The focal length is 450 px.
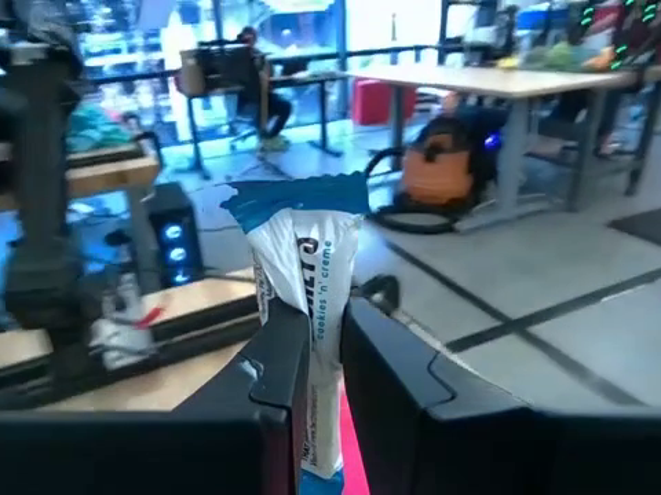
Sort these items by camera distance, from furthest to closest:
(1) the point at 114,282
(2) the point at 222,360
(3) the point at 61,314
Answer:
(1) the point at 114,282 → (2) the point at 222,360 → (3) the point at 61,314

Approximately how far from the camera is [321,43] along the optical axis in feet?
15.441

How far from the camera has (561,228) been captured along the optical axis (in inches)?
111.84

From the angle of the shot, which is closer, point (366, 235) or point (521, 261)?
point (521, 261)

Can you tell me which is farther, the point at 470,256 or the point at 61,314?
the point at 470,256

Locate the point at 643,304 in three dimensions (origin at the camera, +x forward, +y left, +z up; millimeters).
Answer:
(2117, -1389, -255)

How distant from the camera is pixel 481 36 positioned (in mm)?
3817

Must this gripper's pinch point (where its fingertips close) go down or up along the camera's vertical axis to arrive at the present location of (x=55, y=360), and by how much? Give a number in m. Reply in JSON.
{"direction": "down", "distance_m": 0.110}

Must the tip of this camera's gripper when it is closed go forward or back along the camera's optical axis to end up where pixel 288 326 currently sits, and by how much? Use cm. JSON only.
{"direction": "back", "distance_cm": 2.4}

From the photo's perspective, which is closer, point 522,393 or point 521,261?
point 522,393

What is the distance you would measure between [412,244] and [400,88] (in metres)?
1.375

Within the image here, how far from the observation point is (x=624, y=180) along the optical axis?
355.2 cm

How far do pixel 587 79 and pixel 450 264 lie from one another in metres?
1.284

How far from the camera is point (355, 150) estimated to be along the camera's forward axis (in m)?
4.415

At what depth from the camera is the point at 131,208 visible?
4.950 feet

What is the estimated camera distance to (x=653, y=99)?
326.8 centimetres

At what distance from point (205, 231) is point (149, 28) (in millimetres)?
2307

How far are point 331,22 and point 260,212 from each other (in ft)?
16.856

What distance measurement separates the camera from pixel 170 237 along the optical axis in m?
2.001

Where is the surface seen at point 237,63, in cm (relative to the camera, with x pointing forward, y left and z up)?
(364.3, 77.6, 152.6)

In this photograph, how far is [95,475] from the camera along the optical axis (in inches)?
1.29

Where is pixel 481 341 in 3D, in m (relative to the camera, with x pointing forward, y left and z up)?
(1.899, -0.612, -0.387)

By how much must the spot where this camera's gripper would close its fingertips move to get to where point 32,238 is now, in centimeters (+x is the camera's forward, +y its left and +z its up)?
(32.7, 31.1, 2.7)

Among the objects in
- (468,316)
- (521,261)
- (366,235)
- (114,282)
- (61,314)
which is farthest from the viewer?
(366,235)

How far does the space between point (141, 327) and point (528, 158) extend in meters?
3.552

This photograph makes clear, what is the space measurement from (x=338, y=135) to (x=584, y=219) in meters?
2.695

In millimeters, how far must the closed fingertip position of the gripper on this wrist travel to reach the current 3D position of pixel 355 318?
18
